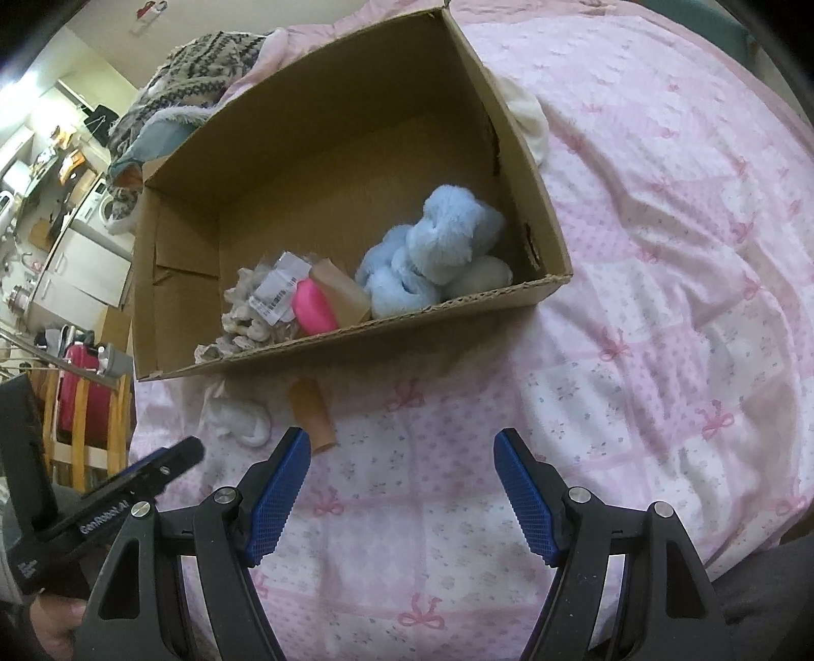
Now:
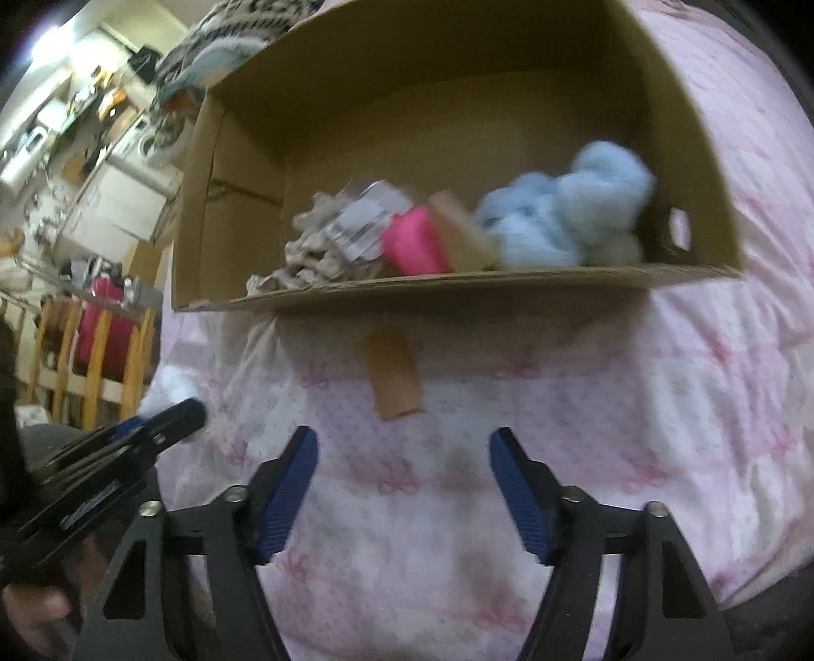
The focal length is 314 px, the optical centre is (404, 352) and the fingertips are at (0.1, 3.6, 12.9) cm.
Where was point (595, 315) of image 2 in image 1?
[476, 340]
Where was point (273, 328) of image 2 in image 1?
[223, 387]
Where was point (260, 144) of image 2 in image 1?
[194, 226]
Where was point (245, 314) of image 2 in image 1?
[199, 378]
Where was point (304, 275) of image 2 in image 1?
[237, 342]
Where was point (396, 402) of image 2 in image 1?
[317, 440]
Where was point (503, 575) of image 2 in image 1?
[416, 578]
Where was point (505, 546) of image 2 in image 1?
[415, 553]
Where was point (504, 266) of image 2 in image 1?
[376, 315]
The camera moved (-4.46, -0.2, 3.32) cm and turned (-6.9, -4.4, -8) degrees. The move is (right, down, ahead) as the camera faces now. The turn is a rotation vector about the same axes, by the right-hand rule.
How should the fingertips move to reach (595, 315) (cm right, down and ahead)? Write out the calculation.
Same point in image 1: (476, 340)
Lens distortion: too large to triangulate
Depth by eye ≈ 14.3 cm
Right of the camera ≈ 10.1 cm
Down from the camera ≈ -2.0 cm
From the fingertips = (right, down, depth) − fingertips = (10.1, -2.0, 14.3) − (0.1, 3.6, 12.9) = (10.0, -5.6, 1.4) cm
Between the fingers? no
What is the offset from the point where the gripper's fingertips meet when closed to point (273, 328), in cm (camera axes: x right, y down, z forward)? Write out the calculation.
Same point in image 1: (223, 387)
Lens distortion: too large to triangulate
Depth by eye ≈ 23.1 cm
Right of the camera ≈ -10.3 cm
Down from the camera ≈ -1.9 cm
From the fingertips = (right, down, depth) − fingertips = (-10.3, -1.9, 23.1) − (0.1, 3.6, 12.9) = (-10.4, -5.5, 10.2) cm
Between the fingers? no
